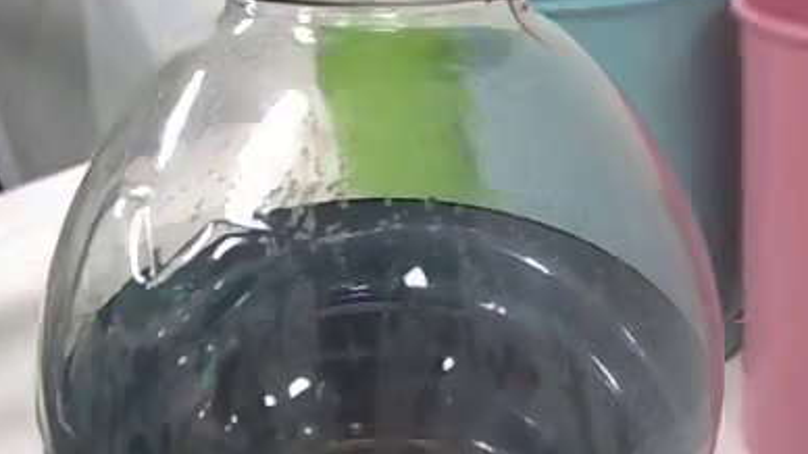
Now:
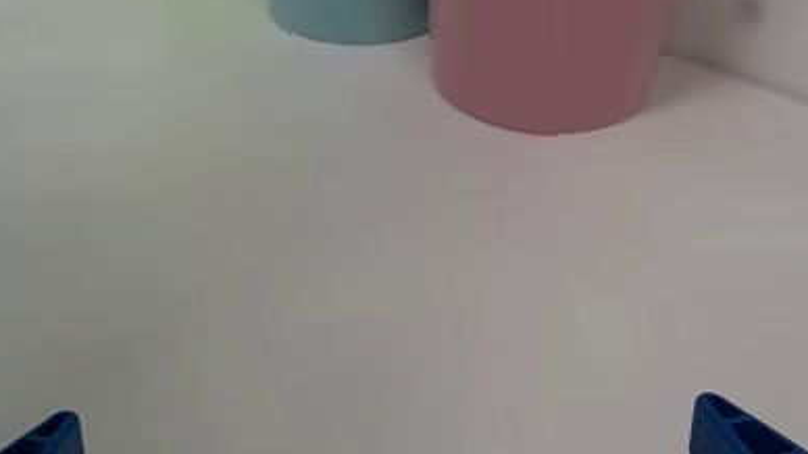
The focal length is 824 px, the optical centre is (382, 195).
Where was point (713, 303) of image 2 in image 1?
out of view
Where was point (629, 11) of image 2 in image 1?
out of view
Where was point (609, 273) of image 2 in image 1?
out of view
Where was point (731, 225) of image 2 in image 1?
out of view
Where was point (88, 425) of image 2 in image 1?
out of view
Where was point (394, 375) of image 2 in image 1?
out of view
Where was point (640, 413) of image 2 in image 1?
out of view
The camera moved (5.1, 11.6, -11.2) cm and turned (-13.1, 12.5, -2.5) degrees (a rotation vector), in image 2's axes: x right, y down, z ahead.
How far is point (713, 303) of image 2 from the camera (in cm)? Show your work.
Same point in image 1: out of view, so can't triangulate
Depth ≈ 39.3 cm
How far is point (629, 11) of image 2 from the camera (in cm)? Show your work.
Same point in image 1: out of view, so can't triangulate
Depth ≈ 46.9 cm
